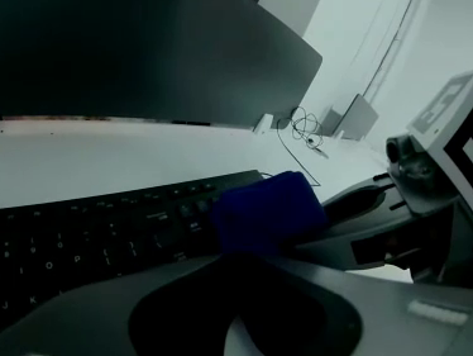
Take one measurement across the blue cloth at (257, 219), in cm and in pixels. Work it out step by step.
Actual span ≈ 8.5 cm
Edge pixels: (218, 233), (318, 200)
Span in the image = √((318 - 218)² + (233 - 200)²) = 105 px
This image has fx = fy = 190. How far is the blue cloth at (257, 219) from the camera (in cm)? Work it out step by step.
Depth = focal length × actual span / span in the image = 190 × 8.5 / 105 = 15.4 cm
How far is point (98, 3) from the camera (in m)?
0.153
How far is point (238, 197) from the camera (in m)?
0.142
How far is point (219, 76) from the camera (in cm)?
32.9
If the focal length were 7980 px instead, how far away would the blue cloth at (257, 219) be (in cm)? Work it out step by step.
Depth = focal length × actual span / span in the image = 7980 × 8.5 / 105 = 646.0 cm
